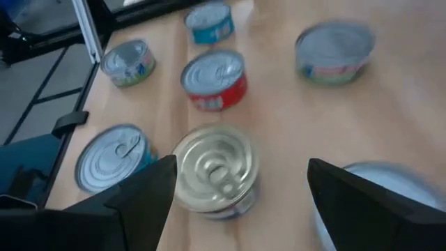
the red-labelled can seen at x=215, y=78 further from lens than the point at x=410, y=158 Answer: Yep
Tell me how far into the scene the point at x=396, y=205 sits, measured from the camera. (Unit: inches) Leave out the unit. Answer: 2.5
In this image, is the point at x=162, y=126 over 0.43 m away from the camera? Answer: Nope
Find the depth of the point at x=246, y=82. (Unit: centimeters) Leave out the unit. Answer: 29.8
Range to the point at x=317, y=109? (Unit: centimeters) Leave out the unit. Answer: 25.6
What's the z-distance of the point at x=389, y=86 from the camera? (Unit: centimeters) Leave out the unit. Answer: 25.0
